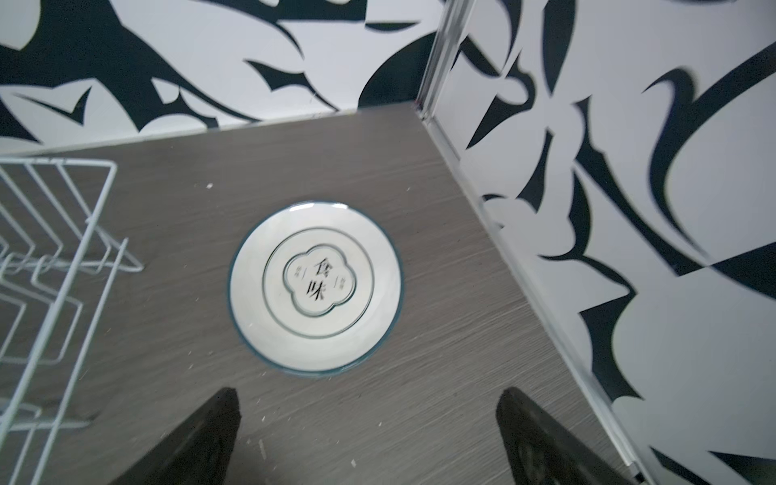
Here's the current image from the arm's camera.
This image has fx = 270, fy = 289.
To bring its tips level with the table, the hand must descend 23.5 cm.
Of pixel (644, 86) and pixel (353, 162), pixel (353, 162) is lower.
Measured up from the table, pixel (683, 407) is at 5.5 cm.
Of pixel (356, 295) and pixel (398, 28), pixel (398, 28) is higher.
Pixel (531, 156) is 8.9 cm above the table.
